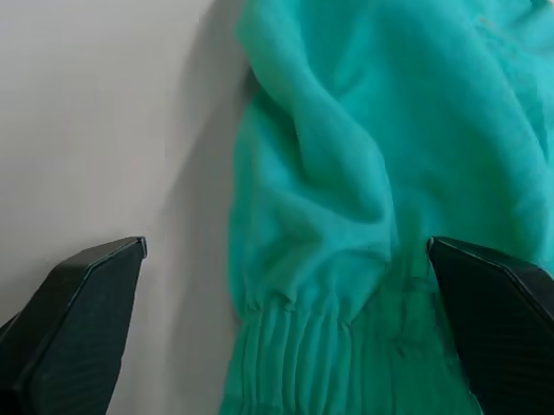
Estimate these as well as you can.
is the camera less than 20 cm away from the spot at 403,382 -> yes
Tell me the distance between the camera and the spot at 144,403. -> about 9.1 cm
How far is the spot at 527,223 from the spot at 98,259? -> about 9.7 cm
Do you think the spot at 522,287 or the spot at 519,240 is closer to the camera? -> the spot at 522,287
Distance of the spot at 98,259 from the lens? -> about 7.5 cm
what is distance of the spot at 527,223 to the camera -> about 10.1 cm
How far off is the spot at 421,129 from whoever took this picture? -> about 12.0 cm
